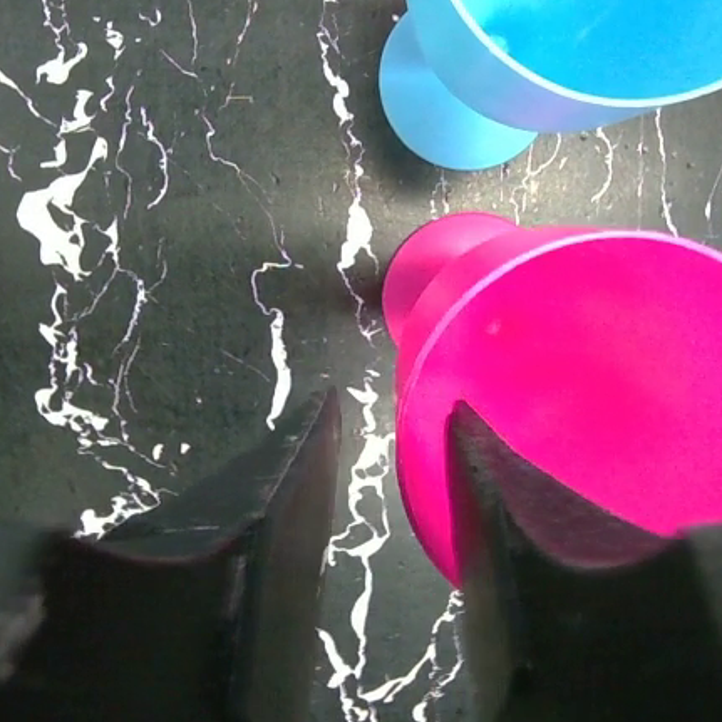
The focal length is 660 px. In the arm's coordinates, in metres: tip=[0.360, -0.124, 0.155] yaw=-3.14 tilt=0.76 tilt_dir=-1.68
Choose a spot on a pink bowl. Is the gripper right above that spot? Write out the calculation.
Pink bowl: pixel (630, 359)
Where the gripper would land: (361, 337)
Offset right in the image ≈ 0.067 m
Offset up in the image ≈ 0.009 m (as if seen from straight overhead; perspective puts the point's pixel below the landing spot)
Image right, in the arm's axes = (cos(yaw), sin(yaw)) = (cos(-3.14), sin(-3.14)) = (-1.000, -0.002)
Image up, in the arm's axes = (-sin(yaw), cos(yaw)) = (0.002, -1.000)
Move = offset right × image right + offset up × image up = 0.067 × (-1.000, -0.002) + 0.009 × (0.002, -1.000) = (-0.067, -0.009) m
New position = tip + move = (0.360, -0.124) + (-0.067, -0.009) = (0.293, -0.133) m
Length of the move = √((-0.067)² + (-0.009)²) = 0.068 m
Lined up (within 0.02 m)? 0.068 ≥ 0.02, so no
